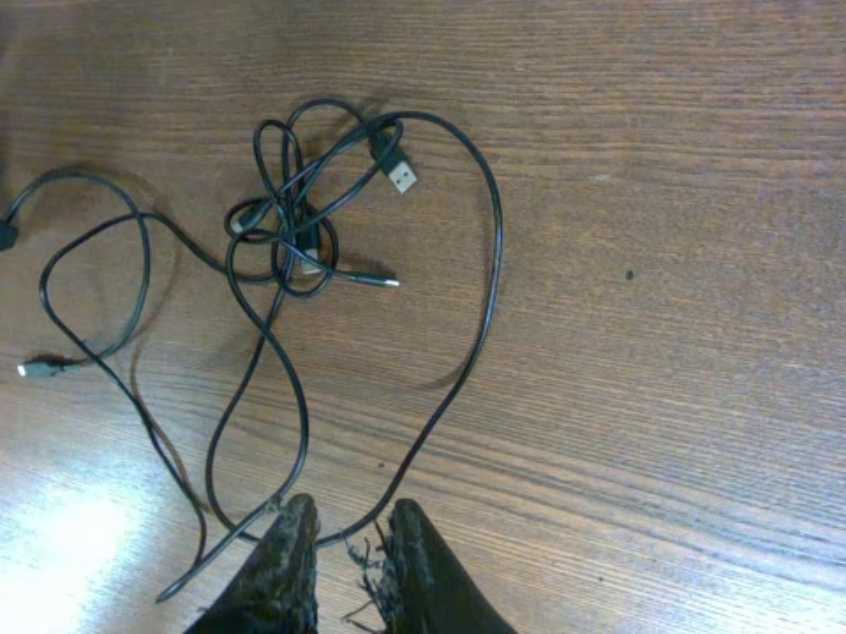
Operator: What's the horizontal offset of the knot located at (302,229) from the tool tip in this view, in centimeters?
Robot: 3.3 cm left.
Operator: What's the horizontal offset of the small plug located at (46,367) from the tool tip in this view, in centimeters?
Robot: 22.3 cm left.
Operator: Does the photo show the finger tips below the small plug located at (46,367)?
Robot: Yes.
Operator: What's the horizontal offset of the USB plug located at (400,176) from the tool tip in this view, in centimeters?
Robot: 2.1 cm right.
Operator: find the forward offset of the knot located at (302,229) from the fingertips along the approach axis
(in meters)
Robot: 0.243 m.
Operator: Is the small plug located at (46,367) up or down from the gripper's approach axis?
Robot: Down.
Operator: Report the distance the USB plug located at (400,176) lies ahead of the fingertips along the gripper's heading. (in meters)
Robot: 0.237 m.
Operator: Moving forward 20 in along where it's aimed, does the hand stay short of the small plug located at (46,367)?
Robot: No.
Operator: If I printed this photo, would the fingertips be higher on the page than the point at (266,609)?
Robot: Yes.
